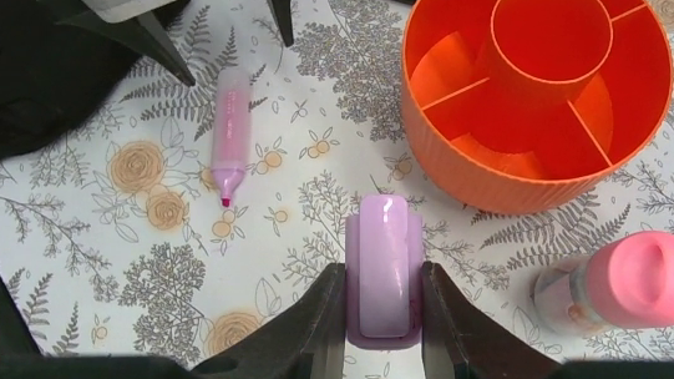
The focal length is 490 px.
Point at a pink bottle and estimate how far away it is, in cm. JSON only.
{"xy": [643, 281], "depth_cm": 20.4}
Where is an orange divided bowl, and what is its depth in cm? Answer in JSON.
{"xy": [537, 59], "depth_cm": 29.1}
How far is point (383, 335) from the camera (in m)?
0.135
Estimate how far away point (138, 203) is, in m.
0.344
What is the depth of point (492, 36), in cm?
24.1
